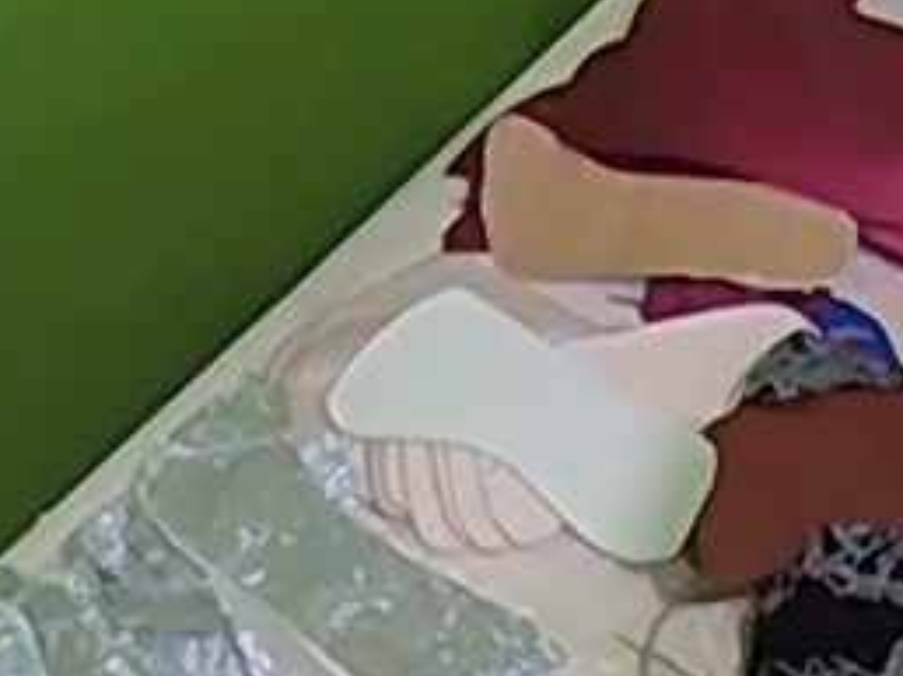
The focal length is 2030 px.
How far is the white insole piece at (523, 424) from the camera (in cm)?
83.4
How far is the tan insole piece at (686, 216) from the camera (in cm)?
89.8
